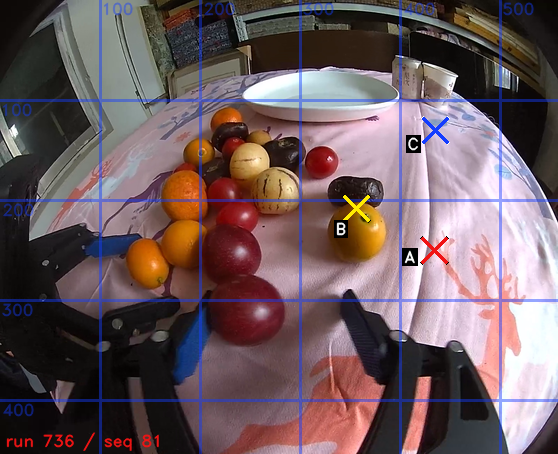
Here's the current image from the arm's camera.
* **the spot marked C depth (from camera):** 0.218 metres
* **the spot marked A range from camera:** 0.125 metres
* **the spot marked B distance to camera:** 0.116 metres
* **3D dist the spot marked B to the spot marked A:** 0.072 metres
